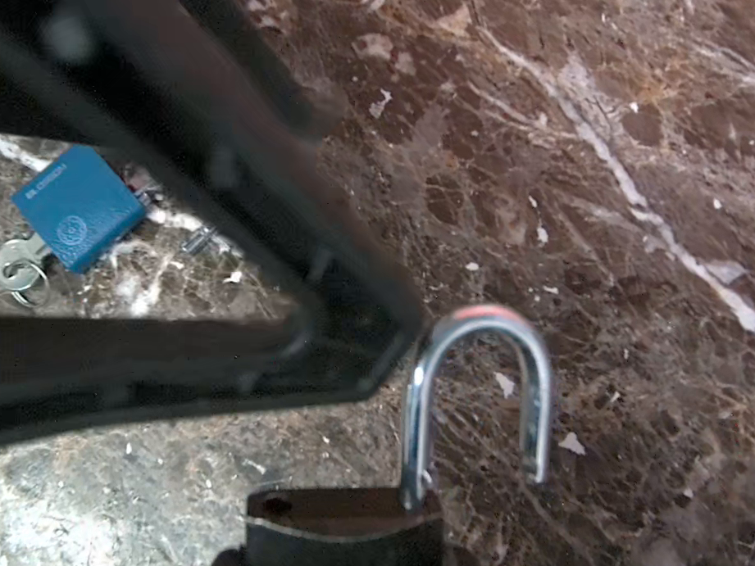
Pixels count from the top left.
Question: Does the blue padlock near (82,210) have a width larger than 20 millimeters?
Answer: yes

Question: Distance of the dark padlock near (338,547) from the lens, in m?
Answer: 0.081 meters

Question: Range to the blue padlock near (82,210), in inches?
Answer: 8.0 inches

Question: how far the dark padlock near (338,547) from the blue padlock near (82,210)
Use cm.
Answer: 16.3 centimeters

